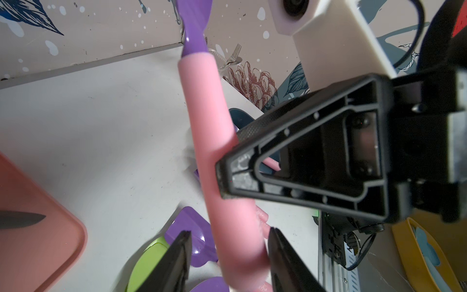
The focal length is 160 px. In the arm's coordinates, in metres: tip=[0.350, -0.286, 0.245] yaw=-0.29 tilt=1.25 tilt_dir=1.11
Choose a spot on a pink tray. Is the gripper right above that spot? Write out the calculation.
Pink tray: at (41, 250)
Going straight down, the gripper lands at: (230, 235)
Gap right in the picture: about -0.152 m
Gap up in the picture: about 0.018 m (measured parallel to the ground, though from here the point appears below the landing spot)
Picture right, in the arm's axes = (cos(yaw), sin(yaw)) = (cos(-0.29), sin(-0.29)) = (0.958, -0.286)
Picture up, in the arm's axes = (-sin(yaw), cos(yaw)) = (0.286, 0.958)
Move = gap right * picture right + gap up * picture up = -0.152 * (0.958, -0.286) + 0.018 * (0.286, 0.958) = (-0.140, 0.061) m
New position = tip + move = (0.350, -0.286) + (-0.140, 0.061) = (0.210, -0.225) m
Length of the move = sqrt((-0.140)^2 + 0.061^2) = 0.153 m
Lined up (within 0.02 m)? 0.153 >= 0.02, so no
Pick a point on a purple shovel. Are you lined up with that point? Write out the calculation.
Purple shovel: at (188, 221)
Going straight down, the gripper lands at: (230, 235)
Gap right in the picture: about 0.023 m (measured parallel to the ground, though from here the point appears left of the landing spot)
Gap up in the picture: about 0.070 m
Picture right, in the arm's axes = (cos(yaw), sin(yaw)) = (cos(-0.29), sin(-0.29)) = (0.958, -0.286)
Picture up, in the arm's axes = (-sin(yaw), cos(yaw)) = (0.286, 0.958)
Move = gap right * picture right + gap up * picture up = 0.023 * (0.958, -0.286) + 0.070 * (0.286, 0.958) = (0.042, 0.060) m
New position = tip + move = (0.350, -0.286) + (0.042, 0.060) = (0.392, -0.226) m
Length of the move = sqrt(0.042^2 + 0.060^2) = 0.073 m
Lined up (within 0.02 m)? 0.073 >= 0.02, so no
